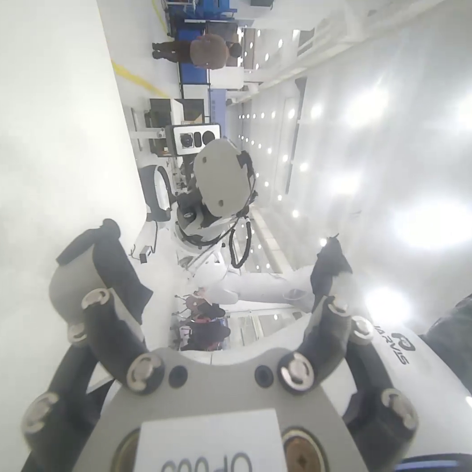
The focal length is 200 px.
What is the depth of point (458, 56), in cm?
205.7
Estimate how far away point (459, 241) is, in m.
1.979
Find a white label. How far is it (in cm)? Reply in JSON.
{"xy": [242, 441], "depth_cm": 4.8}
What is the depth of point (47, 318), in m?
0.251
